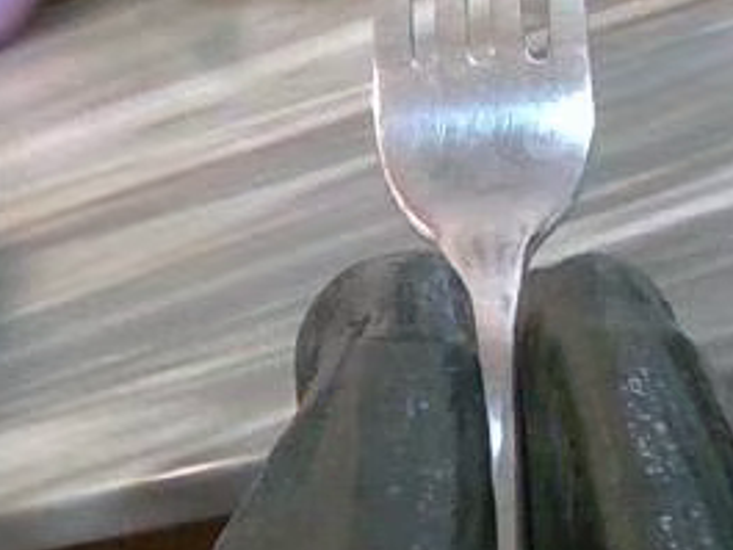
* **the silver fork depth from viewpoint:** 113 mm.
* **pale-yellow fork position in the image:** Not in view.
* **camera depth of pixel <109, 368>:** 336 mm.
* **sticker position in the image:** No sticker visible.
